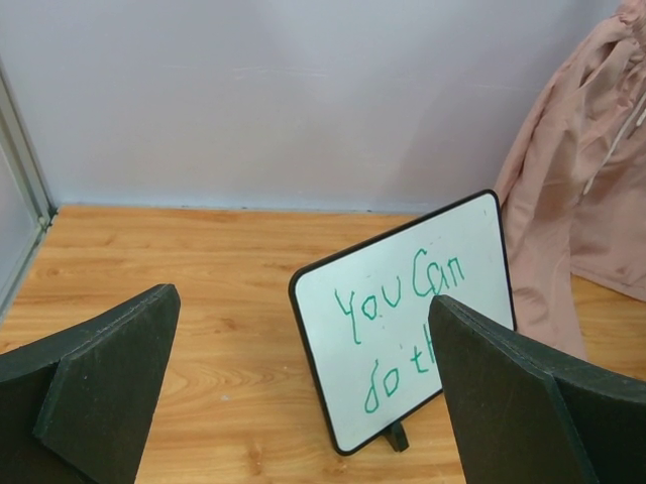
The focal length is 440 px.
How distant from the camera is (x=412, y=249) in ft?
1.538

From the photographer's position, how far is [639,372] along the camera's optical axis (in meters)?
0.603

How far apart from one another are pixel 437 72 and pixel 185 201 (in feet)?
1.502

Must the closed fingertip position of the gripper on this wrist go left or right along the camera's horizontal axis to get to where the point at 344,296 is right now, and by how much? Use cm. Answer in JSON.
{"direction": "right", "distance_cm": 2.8}

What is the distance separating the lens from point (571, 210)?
0.656 metres

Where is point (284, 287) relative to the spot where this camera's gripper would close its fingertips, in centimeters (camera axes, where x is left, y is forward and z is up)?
(5.0, 48.5, -4.7)

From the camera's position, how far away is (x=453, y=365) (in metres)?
0.125

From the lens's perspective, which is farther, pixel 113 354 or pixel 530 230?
pixel 530 230

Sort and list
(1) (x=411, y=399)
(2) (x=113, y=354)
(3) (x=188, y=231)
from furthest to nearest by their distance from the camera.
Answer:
(3) (x=188, y=231), (1) (x=411, y=399), (2) (x=113, y=354)

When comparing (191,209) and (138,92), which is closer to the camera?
(138,92)

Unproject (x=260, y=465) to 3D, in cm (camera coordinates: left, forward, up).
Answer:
(6.5, 45.0, -23.4)

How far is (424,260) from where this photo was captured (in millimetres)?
480

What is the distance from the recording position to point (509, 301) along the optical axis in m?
0.564

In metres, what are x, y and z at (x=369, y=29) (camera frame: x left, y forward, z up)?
(-0.064, 0.600, 0.291)

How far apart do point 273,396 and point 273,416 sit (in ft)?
0.081

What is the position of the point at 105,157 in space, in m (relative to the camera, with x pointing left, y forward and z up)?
(0.346, 0.677, 0.134)

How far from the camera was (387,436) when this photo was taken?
1.590 feet

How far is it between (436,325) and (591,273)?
0.715m

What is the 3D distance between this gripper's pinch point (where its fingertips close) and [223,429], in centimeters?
38.8

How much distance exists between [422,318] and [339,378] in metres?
0.119

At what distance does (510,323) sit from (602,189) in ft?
1.023

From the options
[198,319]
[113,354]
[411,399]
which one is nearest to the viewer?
[113,354]

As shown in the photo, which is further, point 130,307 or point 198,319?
point 198,319

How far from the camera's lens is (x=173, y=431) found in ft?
1.519

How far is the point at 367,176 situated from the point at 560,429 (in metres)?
0.705

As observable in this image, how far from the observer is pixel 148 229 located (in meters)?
0.687

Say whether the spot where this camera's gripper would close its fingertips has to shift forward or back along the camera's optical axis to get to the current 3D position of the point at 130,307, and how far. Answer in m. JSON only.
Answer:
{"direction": "back", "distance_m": 0.033}
